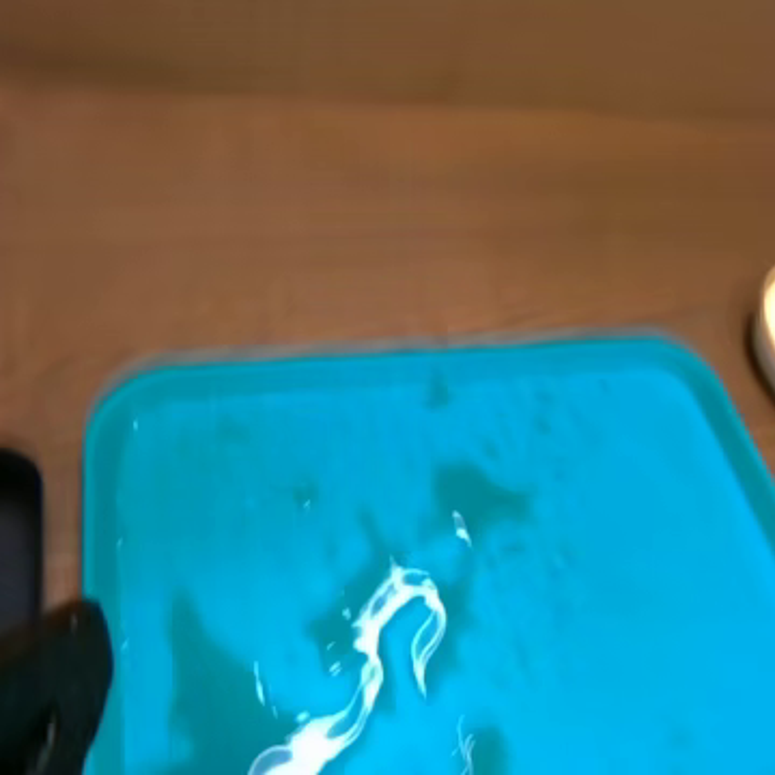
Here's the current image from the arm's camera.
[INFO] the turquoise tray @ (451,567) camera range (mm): 386
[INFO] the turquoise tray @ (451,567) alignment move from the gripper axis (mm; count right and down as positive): (1, 186)
